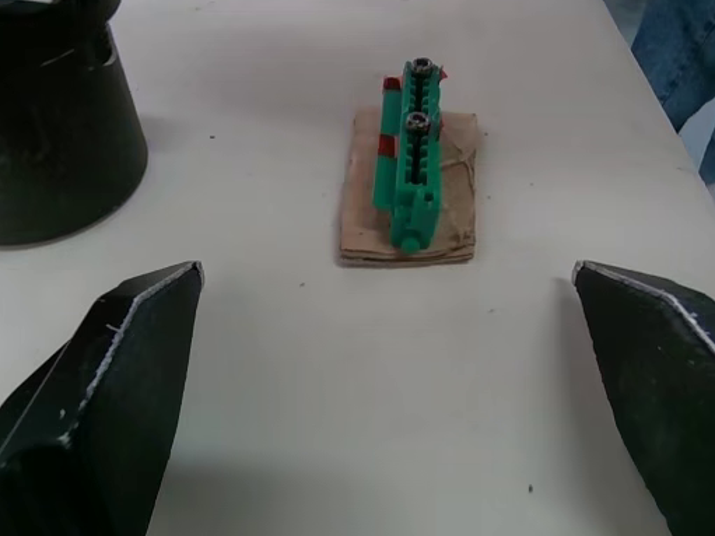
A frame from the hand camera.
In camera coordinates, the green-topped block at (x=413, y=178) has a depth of 10.9 centimeters.
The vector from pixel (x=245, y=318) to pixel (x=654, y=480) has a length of 6.8 centimeters.
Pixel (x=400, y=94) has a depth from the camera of 12.5 centimeters.
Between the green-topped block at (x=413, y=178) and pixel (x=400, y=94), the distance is 2.8 centimeters.
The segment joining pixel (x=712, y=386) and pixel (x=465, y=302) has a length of 4.3 centimeters.
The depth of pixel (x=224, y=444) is 8.4 centimeters.
